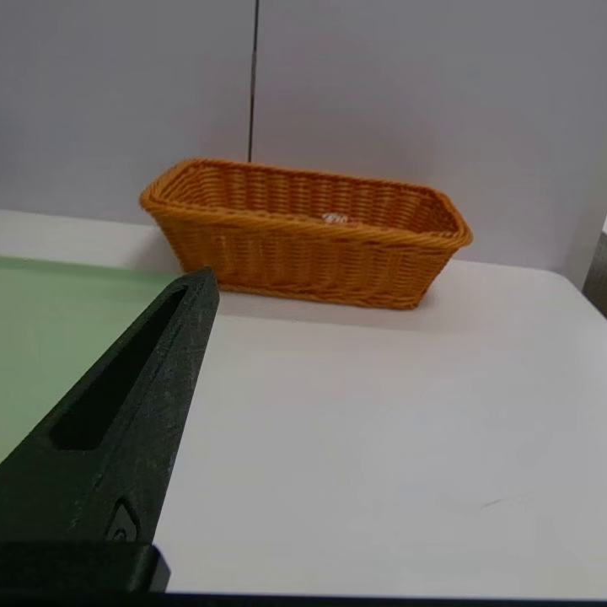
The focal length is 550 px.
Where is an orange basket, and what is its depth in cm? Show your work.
Position in the image: (305, 245)
Edge pixels: (150, 215), (453, 254)
Apparent span = sqrt((453 - 150)**2 + (254 - 215)**2) = 305 px
Actual span ~ 25.5 cm
Distance from the camera = focal length * actual span / apparent span = 550 * 25.5 / 305 = 46.0 cm
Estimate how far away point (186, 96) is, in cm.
58.1
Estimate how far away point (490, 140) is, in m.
0.62
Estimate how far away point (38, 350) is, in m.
0.38
